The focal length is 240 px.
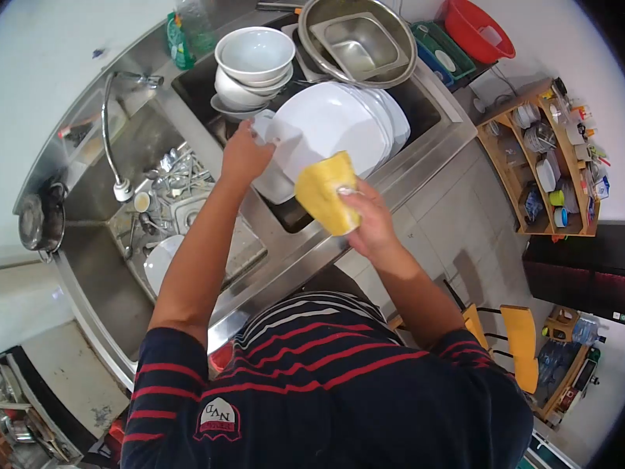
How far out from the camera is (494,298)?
1576 mm

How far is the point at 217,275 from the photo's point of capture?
333mm

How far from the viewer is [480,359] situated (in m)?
0.214

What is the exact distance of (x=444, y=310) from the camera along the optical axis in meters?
0.335

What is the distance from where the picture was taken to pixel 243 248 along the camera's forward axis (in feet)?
2.414

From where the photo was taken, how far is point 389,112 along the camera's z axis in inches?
21.82

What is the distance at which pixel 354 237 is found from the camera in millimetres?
348

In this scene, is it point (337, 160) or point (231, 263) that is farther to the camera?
point (231, 263)

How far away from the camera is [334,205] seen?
30.8 cm

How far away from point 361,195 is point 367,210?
0.065 feet

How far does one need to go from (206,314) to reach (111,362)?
45.1cm

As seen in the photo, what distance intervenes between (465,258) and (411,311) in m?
1.509

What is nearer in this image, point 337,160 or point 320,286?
point 337,160

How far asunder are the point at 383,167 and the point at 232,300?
0.416m

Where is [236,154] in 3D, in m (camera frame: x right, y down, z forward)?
(-0.116, -0.125, 0.346)

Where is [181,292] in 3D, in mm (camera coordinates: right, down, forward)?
(-178, 79, 287)

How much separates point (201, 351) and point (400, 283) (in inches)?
12.10

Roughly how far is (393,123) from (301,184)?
0.396 metres

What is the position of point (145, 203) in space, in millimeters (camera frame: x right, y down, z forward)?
(-577, -113, 685)

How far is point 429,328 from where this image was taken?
340 mm
